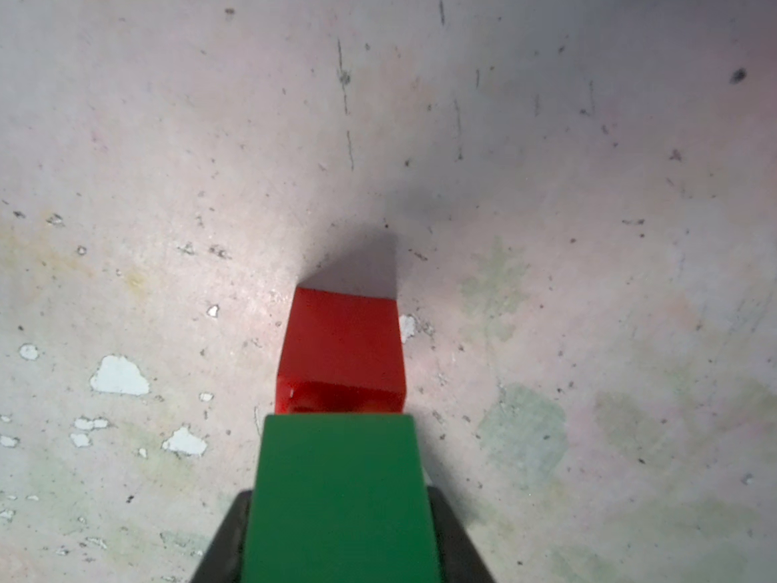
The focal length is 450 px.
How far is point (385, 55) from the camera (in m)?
0.114
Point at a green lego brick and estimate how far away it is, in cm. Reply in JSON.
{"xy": [338, 548], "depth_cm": 7.0}
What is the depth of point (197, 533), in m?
0.198
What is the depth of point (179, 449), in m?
0.177
